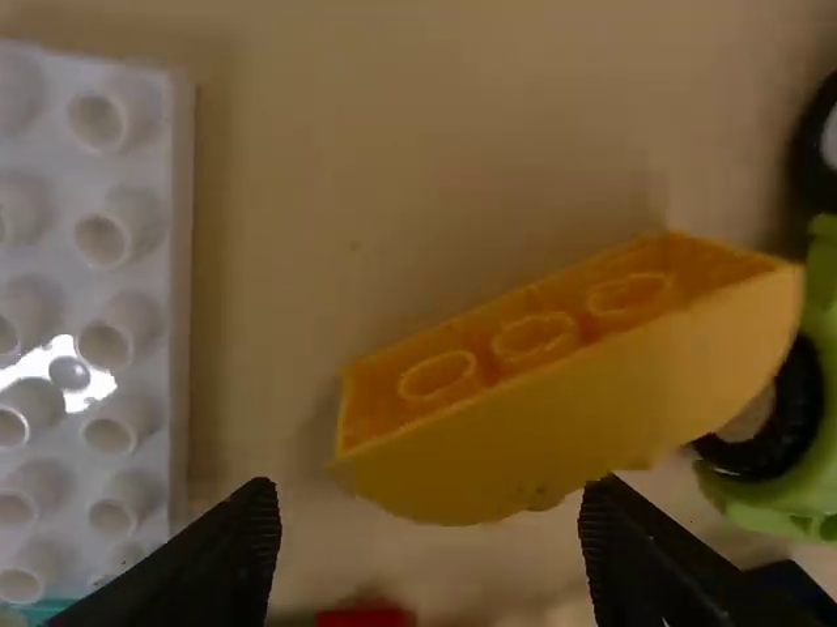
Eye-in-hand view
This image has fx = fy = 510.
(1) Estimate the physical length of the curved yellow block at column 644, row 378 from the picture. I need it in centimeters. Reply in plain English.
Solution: Roughly 6.8 centimetres at its longest.
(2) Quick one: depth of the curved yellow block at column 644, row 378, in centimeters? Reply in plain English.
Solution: Approximately 6.9 centimetres.
